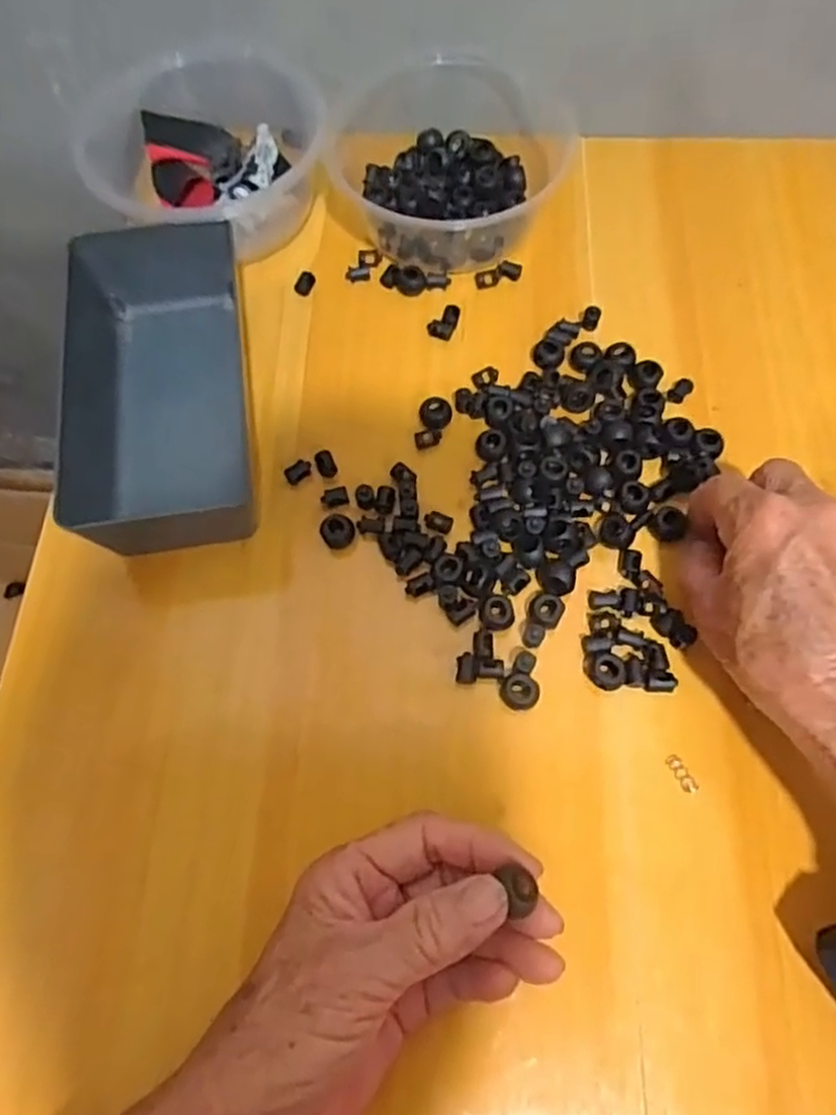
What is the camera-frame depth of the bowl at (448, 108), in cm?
45.7
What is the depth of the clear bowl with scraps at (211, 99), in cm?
44.7
